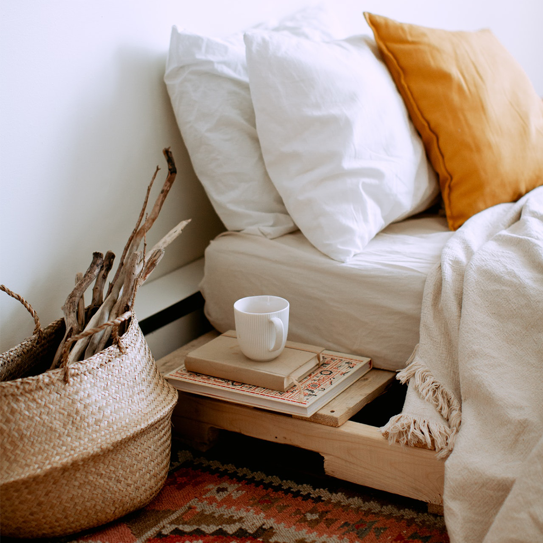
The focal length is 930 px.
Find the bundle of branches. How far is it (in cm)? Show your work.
Position in the image: (119, 283)
Opposite edges: (52, 368), (174, 164)
Apparent span = sqrt((174 - 52)^2 + (368 - 164)^2) = 238 px
Physical span ≈ 37.9 cm
Depth = focal length * physical span / apparent span = 930 * 37.9 / 238 = 148.1 cm
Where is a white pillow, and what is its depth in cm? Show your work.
Position in the image: (231, 121)
Opposite edges: (228, 38), (236, 228)
Apparent span = sqrt((236 - 228)^2 + (228 - 38)^2) = 190 px
Physical span ≈ 35.3 cm
Depth = focal length * physical span / apparent span = 930 * 35.3 / 190 = 172.8 cm
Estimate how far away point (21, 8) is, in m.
1.492
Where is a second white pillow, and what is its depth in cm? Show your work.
Position in the image: (336, 139)
Opposite edges: (284, 35), (380, 230)
Apparent span = sqrt((380 - 284)^2 + (230 - 35)^2) = 217 px
Physical span ≈ 38.7 cm
Depth = focal length * physical span / apparent span = 930 * 38.7 / 217 = 165.9 cm
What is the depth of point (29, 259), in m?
1.564
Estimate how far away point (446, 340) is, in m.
1.476
